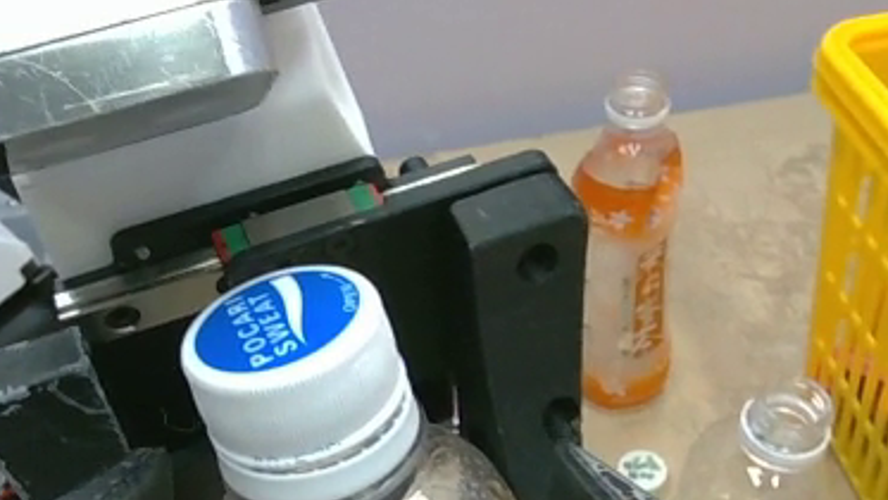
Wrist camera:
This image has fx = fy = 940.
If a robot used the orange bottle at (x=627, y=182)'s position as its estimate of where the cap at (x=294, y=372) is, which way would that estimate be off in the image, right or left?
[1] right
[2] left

1

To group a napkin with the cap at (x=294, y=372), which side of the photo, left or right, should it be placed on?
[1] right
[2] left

2

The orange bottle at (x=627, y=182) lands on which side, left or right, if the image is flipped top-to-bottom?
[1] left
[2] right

2

